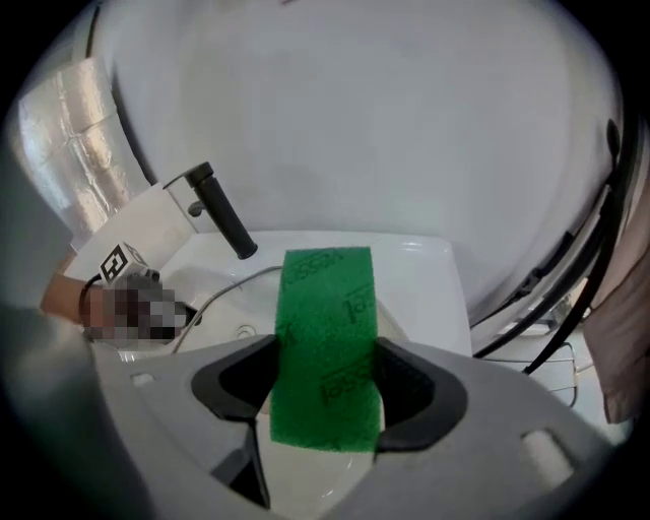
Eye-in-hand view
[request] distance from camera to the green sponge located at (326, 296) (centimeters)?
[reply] Looks like 10.9 centimeters.
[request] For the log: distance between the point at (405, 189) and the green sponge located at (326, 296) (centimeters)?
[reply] Around 16.6 centimeters, point to point.
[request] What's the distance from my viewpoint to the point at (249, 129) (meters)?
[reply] Roughly 0.184 meters from the viewpoint.
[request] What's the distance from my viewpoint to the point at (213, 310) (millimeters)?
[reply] 322 millimeters from the camera.
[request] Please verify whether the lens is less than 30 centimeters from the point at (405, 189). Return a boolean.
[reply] true
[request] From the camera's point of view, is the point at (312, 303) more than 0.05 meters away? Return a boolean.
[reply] true
